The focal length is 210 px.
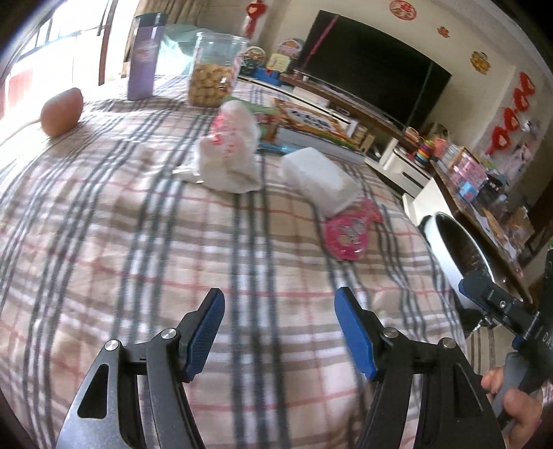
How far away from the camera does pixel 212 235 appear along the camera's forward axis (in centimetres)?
15.9

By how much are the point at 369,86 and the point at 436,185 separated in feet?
3.08

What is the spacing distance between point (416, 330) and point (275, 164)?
23.9cm

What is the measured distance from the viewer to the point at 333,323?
144 mm

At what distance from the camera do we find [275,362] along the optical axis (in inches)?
4.53

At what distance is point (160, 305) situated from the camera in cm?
11.4

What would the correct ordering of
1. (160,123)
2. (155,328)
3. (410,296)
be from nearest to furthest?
(155,328)
(410,296)
(160,123)

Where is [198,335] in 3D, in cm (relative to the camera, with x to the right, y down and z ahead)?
(-3.2, 3.9, 7.4)

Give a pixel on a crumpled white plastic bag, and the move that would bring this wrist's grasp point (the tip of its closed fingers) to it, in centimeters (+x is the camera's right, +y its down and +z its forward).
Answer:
[230,152], offset (-4.1, -10.7, 3.4)

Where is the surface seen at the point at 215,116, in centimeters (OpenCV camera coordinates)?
(-10.6, -20.2, 30.3)

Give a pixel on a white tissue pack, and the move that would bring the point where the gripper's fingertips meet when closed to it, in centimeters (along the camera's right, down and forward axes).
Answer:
[319,179], offset (4.0, -9.2, 7.0)

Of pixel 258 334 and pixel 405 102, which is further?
pixel 405 102

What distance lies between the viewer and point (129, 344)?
0.09 m

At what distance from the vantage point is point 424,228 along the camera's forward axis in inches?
10.41

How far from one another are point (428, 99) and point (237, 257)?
184.4 centimetres

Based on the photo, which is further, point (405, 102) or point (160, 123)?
point (405, 102)

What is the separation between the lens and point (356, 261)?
191mm

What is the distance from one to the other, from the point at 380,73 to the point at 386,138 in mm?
561

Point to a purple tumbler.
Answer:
[143, 57]

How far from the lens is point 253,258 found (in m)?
0.16

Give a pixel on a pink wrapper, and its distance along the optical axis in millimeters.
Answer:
(347, 233), 191 millimeters
